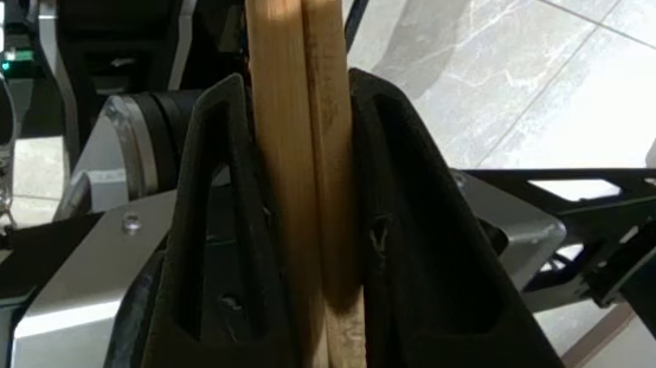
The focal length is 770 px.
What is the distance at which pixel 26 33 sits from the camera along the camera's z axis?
84.0 cm

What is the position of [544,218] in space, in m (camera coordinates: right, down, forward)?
(0.135, 0.021, 0.512)

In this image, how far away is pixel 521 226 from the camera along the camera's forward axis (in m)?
0.50

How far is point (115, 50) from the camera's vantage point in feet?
2.56

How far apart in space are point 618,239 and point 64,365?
39.7cm

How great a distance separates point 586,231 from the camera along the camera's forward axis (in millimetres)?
546

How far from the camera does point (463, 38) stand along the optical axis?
1.33m

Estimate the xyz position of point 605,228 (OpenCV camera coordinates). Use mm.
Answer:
(189, 30, 556)

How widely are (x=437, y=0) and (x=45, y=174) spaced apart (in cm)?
66.6

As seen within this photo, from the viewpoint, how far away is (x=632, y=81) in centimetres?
163.7

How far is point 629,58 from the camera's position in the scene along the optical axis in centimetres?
156.7

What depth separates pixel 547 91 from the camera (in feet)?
5.07

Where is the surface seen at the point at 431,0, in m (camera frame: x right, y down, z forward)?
(0.160, -0.294, 1.234)

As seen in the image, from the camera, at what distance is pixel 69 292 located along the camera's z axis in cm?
36.6
